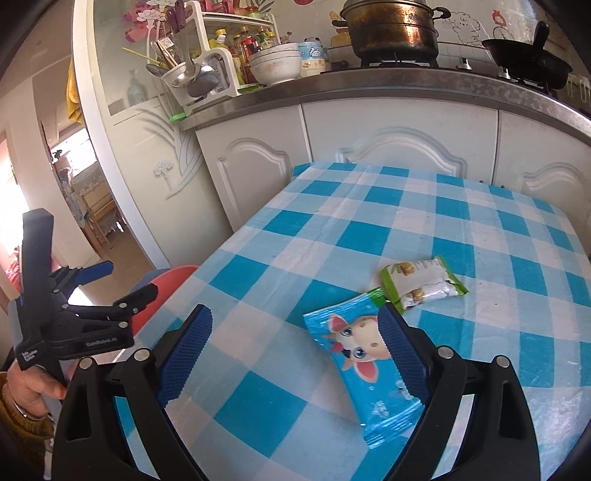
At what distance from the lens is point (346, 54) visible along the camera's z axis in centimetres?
66.8

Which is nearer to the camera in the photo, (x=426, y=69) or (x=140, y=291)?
(x=140, y=291)

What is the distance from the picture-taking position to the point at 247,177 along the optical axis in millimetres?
653

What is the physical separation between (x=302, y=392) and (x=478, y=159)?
471 mm

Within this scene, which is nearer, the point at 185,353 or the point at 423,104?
the point at 185,353

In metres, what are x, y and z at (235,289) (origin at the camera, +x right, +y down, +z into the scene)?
(-0.068, 0.050, 0.243)

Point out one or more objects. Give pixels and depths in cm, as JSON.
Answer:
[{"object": "table", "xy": [369, 229], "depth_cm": 28.1}, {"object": "cartoon cow", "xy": [355, 355], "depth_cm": 14.7}]

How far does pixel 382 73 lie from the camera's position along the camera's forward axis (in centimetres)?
29.1

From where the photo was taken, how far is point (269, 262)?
0.879 ft

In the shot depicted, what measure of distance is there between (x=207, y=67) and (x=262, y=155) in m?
0.310

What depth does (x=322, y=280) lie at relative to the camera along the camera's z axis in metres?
0.231

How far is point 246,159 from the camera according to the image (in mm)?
609

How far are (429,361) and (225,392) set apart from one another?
0.159 m

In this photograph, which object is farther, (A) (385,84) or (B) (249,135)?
(B) (249,135)

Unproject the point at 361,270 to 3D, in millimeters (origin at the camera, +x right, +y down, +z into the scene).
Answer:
(68, 27, 231)

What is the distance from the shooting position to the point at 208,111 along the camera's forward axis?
529mm

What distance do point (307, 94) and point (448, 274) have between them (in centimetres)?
41.3

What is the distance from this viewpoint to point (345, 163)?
46.9 cm
